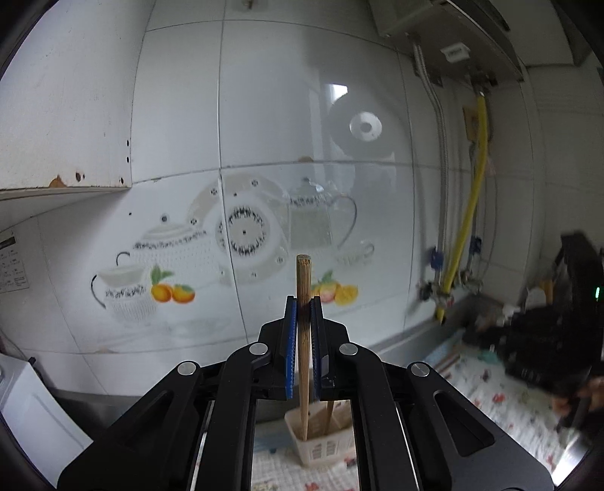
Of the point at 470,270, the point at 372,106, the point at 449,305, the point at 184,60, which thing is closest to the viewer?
the point at 184,60

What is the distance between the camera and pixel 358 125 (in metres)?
0.328

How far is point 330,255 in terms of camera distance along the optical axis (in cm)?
35.8

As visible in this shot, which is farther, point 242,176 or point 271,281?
point 271,281

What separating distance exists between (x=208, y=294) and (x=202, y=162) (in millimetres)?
178

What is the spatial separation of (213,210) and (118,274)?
0.556ft

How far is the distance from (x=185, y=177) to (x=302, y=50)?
26.0cm

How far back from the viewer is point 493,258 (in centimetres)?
50.6

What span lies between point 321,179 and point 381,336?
342mm

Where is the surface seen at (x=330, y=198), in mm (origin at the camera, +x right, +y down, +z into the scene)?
(38, -68, 338)

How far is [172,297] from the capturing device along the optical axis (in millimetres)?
283

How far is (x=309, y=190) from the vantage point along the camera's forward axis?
323 millimetres

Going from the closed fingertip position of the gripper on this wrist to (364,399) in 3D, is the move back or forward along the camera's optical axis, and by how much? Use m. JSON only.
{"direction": "back", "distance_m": 0.075}

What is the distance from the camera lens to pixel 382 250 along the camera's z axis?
39.5cm

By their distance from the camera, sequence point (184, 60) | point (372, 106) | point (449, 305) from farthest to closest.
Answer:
point (449, 305) > point (372, 106) > point (184, 60)

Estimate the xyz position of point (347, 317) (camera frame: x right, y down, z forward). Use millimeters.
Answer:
(76, 130, 399)

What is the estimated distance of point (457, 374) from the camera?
0.416 meters

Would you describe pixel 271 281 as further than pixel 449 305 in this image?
No

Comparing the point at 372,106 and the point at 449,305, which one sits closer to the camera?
the point at 372,106

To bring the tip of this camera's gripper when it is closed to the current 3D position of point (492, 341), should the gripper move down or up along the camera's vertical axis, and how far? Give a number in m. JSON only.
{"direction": "down", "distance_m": 0.056}

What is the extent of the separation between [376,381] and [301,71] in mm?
370

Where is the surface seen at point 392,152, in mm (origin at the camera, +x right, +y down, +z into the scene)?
(150, -158, 361)

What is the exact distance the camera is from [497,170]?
17.43 inches

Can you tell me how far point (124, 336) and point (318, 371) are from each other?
35.7 cm

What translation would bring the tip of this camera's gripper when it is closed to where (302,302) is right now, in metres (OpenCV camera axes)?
(-0.001, -0.004, -0.011)

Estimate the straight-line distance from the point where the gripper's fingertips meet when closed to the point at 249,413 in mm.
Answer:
79

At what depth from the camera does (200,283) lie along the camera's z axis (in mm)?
295
